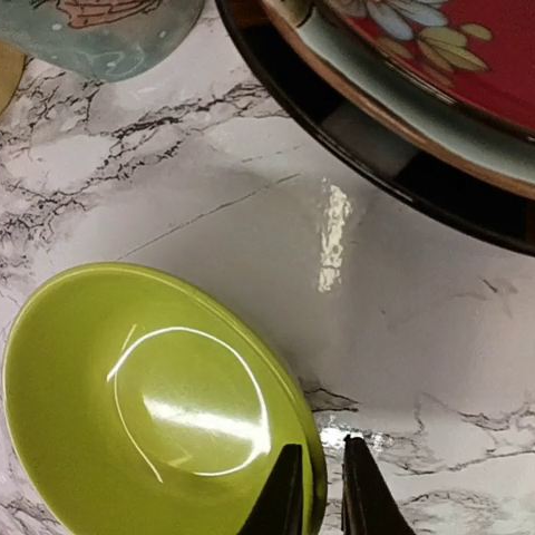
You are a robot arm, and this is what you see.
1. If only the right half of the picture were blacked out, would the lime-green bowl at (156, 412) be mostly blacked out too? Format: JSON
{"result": "no"}
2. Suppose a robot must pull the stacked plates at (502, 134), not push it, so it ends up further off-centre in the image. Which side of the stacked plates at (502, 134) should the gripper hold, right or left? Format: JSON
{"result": "right"}
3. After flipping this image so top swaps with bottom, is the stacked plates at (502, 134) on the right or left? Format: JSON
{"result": "right"}
